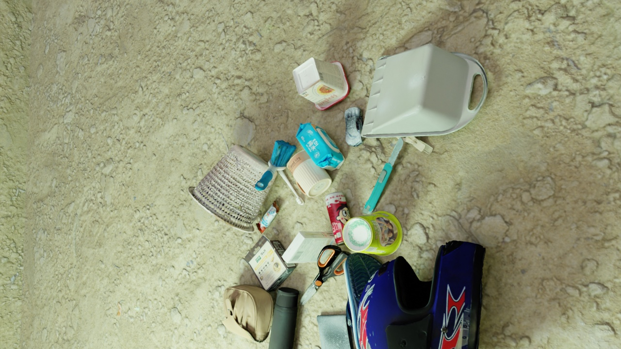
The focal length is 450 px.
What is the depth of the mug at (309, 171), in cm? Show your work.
Endpoints: (290, 157), (324, 192)
Real span ≈ 13.2 cm
Span in the image = √((324 − 290)² + (192 − 157)²) = 49 px
Depth = focal length × real span / span in the image = 450 × 13.2 / 49 = 121.2 cm
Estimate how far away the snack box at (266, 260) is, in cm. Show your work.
Endpoints: (256, 242), (283, 282)
Real span ≈ 13.8 cm
Span in the image = √((283 − 256)² + (282 − 242)²) = 48 px
Depth = focal length × real span / span in the image = 450 × 13.8 / 48 = 129.4 cm
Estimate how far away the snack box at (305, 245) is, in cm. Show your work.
Endpoints: (281, 257), (333, 235)
Real span ≈ 14.3 cm
Span in the image = √((333 − 281)² + (257 − 235)²) = 56 px
Depth = focal length × real span / span in the image = 450 × 14.3 / 56 = 114.9 cm
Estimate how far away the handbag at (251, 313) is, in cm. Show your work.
Endpoints: (247, 284), (247, 338)
Real span ≈ 15.6 cm
Span in the image = 338 − 284 = 54 px
Depth = focal length × real span / span in the image = 450 × 15.6 / 54 = 130.0 cm
